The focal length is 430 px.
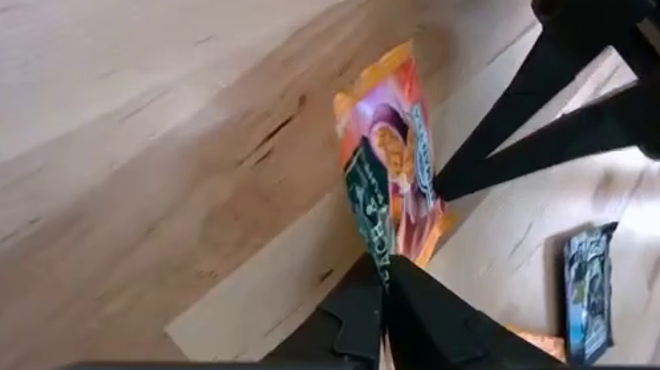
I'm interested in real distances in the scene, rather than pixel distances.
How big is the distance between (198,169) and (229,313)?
1.38 inches

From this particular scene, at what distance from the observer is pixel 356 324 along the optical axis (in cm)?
6.8

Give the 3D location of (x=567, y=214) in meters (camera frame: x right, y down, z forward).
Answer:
(0.121, 0.015, 0.213)

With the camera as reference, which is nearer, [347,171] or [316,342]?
[316,342]

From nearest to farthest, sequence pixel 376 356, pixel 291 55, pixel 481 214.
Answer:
pixel 376 356, pixel 291 55, pixel 481 214

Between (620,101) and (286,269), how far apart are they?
10.9 centimetres

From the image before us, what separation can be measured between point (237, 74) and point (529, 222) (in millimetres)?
147

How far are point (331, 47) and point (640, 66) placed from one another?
0.092 m

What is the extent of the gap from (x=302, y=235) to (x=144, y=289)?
4.1 cm

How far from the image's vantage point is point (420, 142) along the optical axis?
0.141 metres

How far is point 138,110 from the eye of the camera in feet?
0.300

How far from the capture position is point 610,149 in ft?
0.427

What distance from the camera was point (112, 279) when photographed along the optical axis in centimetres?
8.8

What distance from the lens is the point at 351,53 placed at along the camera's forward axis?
0.414ft

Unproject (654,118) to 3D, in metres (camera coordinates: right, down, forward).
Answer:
(0.093, -0.019, 0.120)

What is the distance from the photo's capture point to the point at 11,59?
7.9cm

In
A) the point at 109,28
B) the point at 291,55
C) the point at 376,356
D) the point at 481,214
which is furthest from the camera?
the point at 481,214

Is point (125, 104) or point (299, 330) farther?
point (125, 104)

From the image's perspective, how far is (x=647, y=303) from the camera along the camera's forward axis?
0.294 m

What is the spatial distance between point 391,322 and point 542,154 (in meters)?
0.081

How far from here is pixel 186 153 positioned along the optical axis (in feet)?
0.320

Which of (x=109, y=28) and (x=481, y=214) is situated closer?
(x=109, y=28)

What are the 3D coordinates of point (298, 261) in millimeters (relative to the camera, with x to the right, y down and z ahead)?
(-8, 21, 115)
